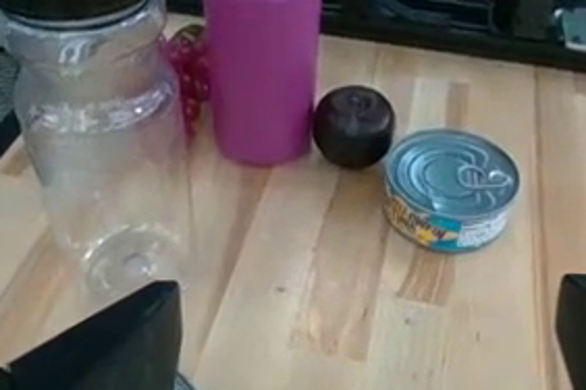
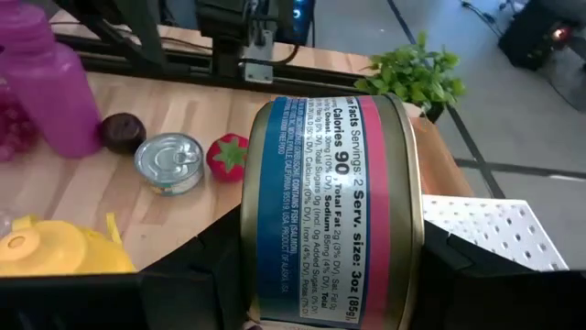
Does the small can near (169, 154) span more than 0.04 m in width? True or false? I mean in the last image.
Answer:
True.
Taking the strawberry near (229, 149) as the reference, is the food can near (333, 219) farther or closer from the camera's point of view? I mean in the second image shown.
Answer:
Closer.
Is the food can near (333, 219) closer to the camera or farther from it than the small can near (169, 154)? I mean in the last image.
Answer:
Closer.
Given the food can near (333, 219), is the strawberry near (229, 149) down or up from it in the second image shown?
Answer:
Up.
